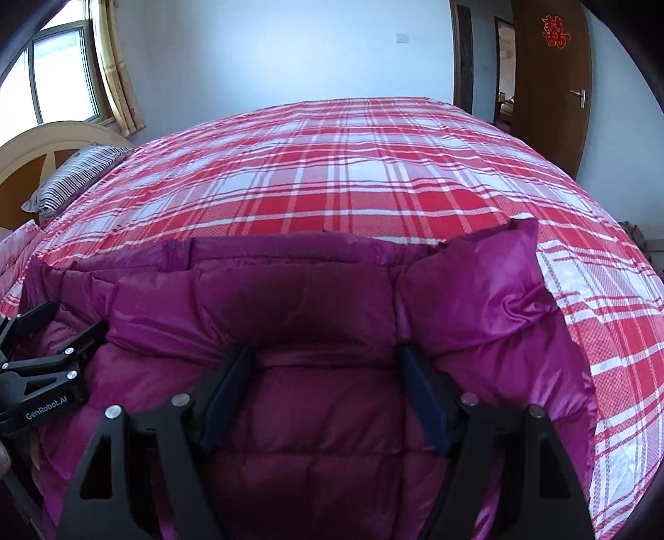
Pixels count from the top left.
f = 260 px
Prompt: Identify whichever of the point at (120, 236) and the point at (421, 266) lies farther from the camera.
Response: The point at (120, 236).

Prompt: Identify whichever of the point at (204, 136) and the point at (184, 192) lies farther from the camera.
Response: The point at (204, 136).

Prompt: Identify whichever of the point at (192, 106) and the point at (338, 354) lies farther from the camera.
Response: The point at (192, 106).

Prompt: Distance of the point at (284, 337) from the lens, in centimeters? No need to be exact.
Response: About 11 cm.

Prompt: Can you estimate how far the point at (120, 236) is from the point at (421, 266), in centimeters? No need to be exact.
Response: About 38 cm.

